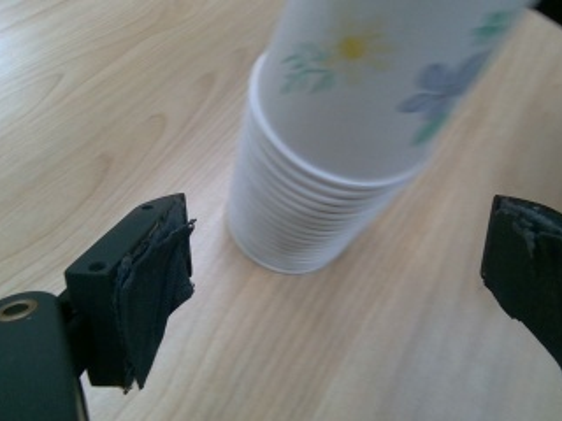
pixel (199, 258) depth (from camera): 0.202 metres.
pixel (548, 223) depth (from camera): 0.077 metres.
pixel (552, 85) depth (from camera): 0.346 metres.
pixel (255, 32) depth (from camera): 0.291 metres.
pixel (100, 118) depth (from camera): 0.229 metres.
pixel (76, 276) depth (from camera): 0.064 metres.
